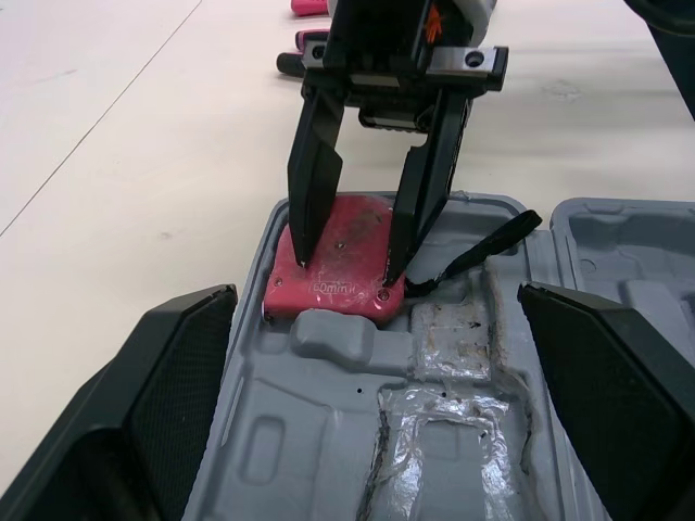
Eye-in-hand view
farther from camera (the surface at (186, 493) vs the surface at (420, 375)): the surface at (420, 375)
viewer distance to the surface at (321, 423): 15.7 centimetres
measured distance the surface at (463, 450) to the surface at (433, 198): 9.0 centimetres
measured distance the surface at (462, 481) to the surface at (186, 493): 10.0 centimetres
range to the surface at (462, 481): 14.0 centimetres
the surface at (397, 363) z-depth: 16.5 centimetres
